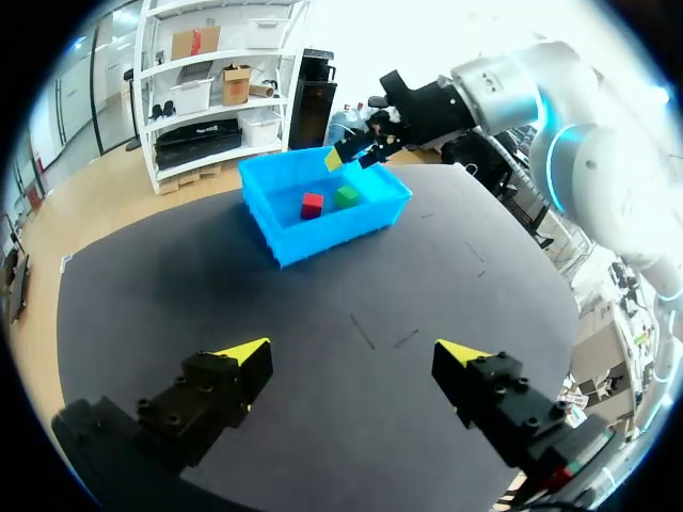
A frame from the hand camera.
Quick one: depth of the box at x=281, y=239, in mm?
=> 243 millimeters.
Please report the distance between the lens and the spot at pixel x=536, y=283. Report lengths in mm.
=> 427 millimeters.
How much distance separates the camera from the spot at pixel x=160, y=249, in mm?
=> 245 millimeters.
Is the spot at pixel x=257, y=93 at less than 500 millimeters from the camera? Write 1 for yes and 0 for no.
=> 0
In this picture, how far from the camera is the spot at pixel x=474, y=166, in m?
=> 1.531 meters.
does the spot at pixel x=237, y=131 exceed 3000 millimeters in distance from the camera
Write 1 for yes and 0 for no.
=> 0
